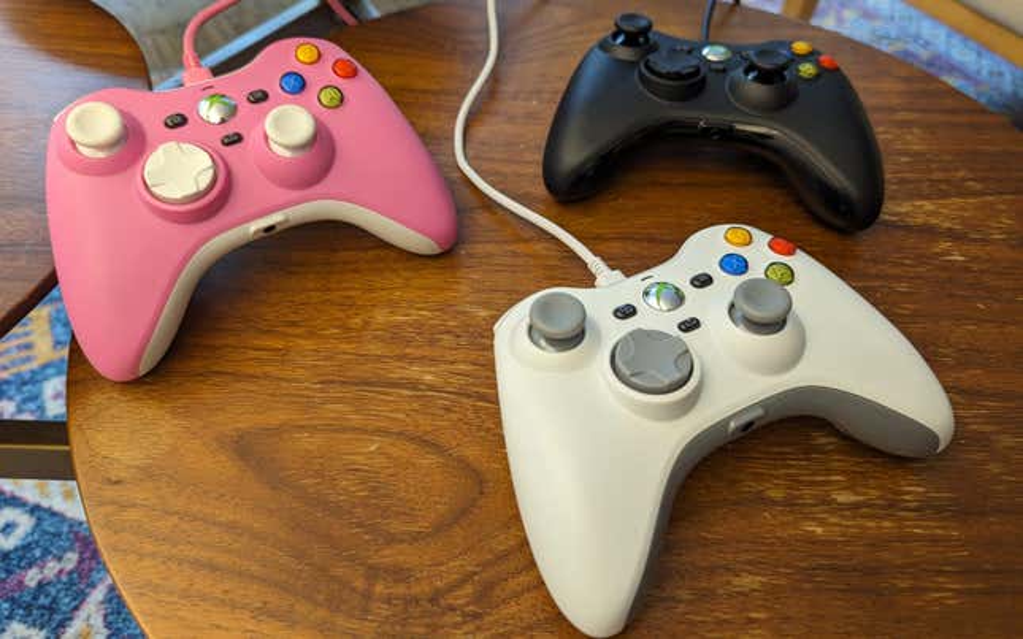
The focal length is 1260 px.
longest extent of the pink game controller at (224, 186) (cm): 14.3
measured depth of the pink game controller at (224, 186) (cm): 47.9
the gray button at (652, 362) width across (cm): 2.8
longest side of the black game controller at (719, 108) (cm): 13.2
